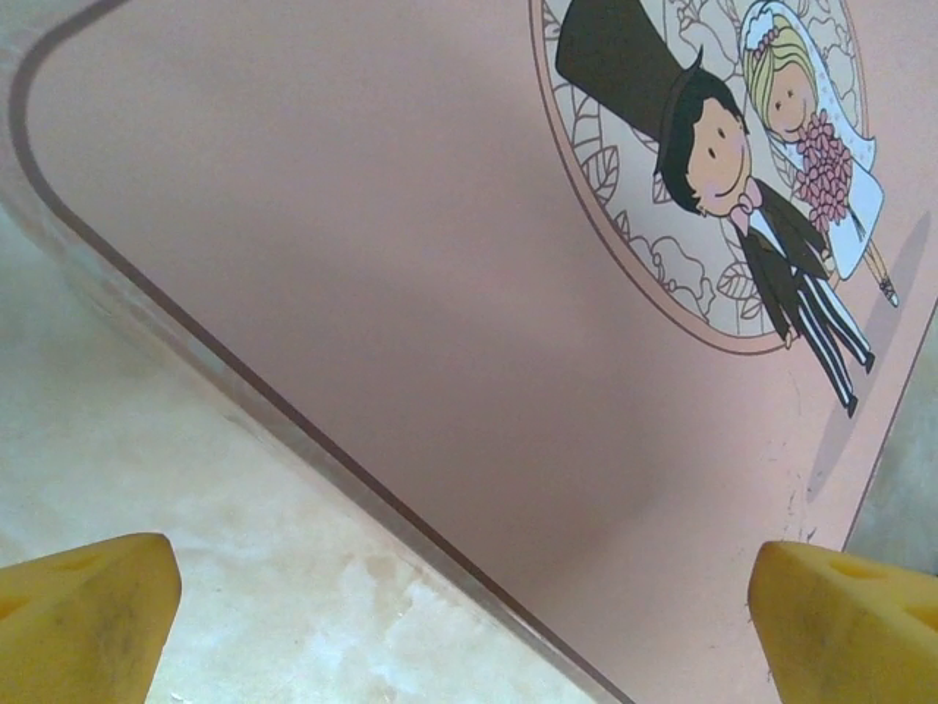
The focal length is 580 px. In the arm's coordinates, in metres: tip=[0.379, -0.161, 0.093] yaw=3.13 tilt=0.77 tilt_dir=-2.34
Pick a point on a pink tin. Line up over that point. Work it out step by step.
Pink tin: at (412, 295)
Going straight down, the gripper lands at: (464, 567)
Error right in the image ≈ -0.014 m
Error up in the image ≈ 0.042 m
Image right, in the arm's axes = (cos(yaw), sin(yaw)) = (cos(3.13), sin(3.13)) = (-1.000, 0.012)
Image up, in the arm's axes = (-sin(yaw), cos(yaw)) = (-0.012, -1.000)
Move = error right × image right + error up × image up = -0.014 × (-1.000, 0.012) + 0.042 × (-0.012, -1.000) = (0.013, -0.042) m
Goal = tip + move = (0.379, -0.161) + (0.013, -0.042) = (0.392, -0.203) m
Length of the move = √(0.013² + (-0.042)²) = 0.044 m
Lined up already (within 0.02 m)? 0.044 ≥ 0.02, so no
